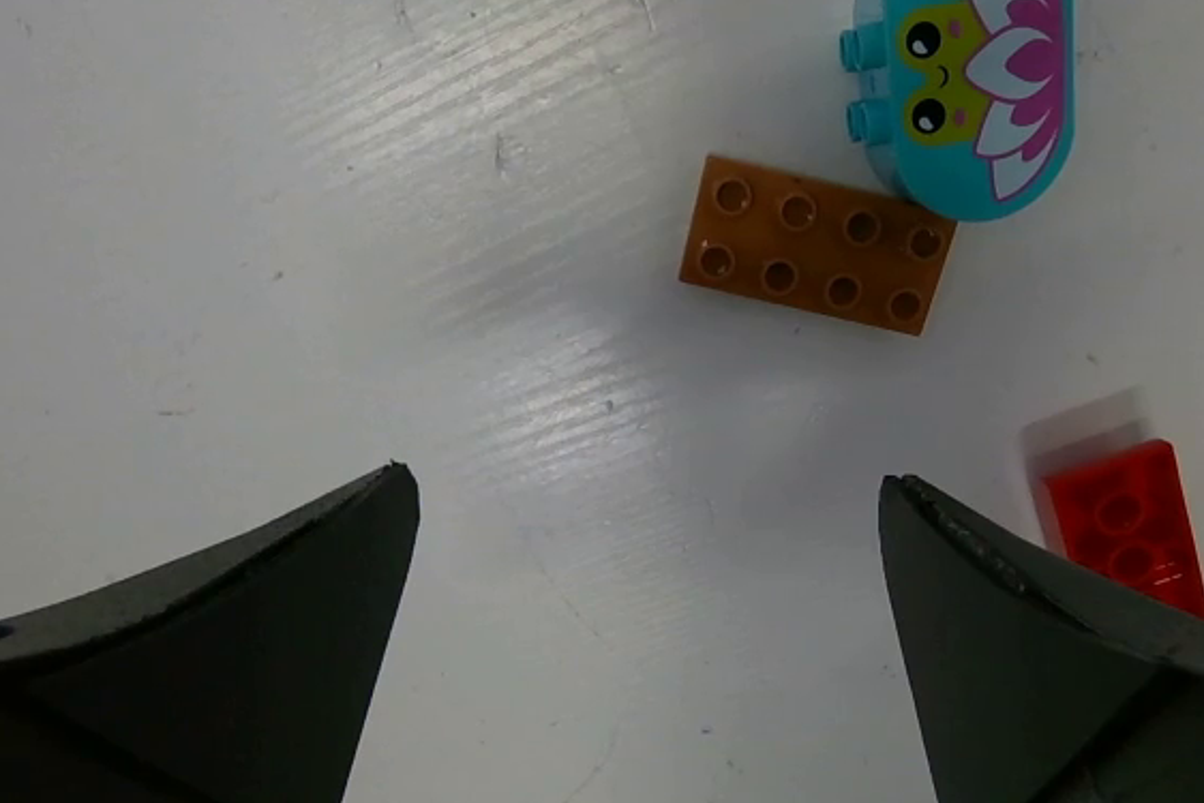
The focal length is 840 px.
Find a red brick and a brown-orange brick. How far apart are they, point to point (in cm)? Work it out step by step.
Red brick: pixel (1125, 525), depth ≈ 21.6 cm
Brown-orange brick: pixel (815, 247), depth ≈ 20.7 cm
Offset in the image plane ≈ 10.9 cm
Depth offset = 21.6 - 20.7 = 0.9 cm
Distance = √(offset in the image plane² + depth offset²) = √(10.9² + 0.9²) = 10.9 cm
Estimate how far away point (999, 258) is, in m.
0.215
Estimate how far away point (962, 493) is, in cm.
23.7
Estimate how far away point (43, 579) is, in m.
0.251
